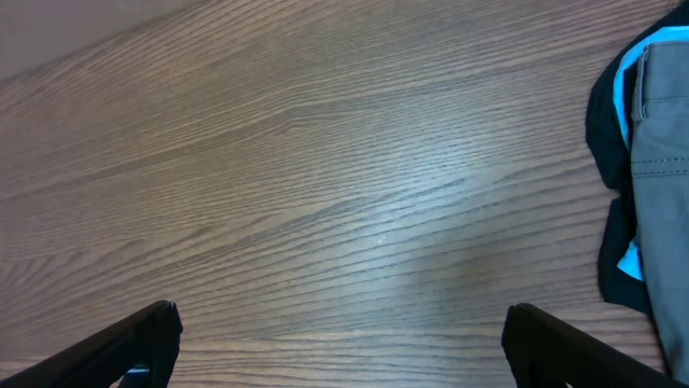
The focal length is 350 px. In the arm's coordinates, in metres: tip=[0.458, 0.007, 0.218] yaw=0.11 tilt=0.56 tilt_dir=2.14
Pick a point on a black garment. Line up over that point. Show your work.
Black garment: at (606, 107)
Going straight down, the gripper lands at: (409, 247)
Gap right in the image: about 0.151 m
Gap up in the image: about 0.113 m
Image right, in the arm's axes = (cos(yaw), sin(yaw)) = (cos(0.11), sin(0.11)) = (0.994, 0.110)
Image up, in the arm's axes = (-sin(yaw), cos(yaw)) = (-0.110, 0.994)
Move = gap right * image right + gap up * image up = 0.151 * (0.994, 0.110) + 0.113 * (-0.110, 0.994) = (0.138, 0.129) m
Target = tip + move = (0.458, 0.007) + (0.138, 0.129) = (0.596, 0.136) m
Distance to move = sqrt(0.138^2 + 0.129^2) = 0.189 m
Lined up already (within 0.02 m)? 0.189 >= 0.02, so no
